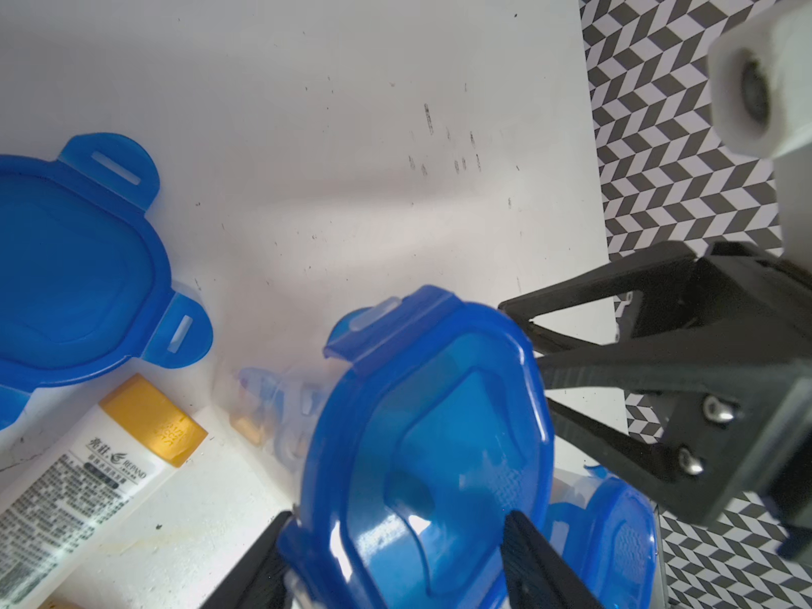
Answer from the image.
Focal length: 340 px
The arm's lateral step to align the jaws with the blue lid at (22,293) is 14.8 cm to the left.
To point right at the small white bottle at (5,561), I need to shift 14.5 cm to the left and 4.4 cm down.
In this image, the depth of the blue lid at (22,293) is roughly 13.9 cm.
In the pointing direction, the distance still to close between the jaws and the small white bottle is 1.6 cm.
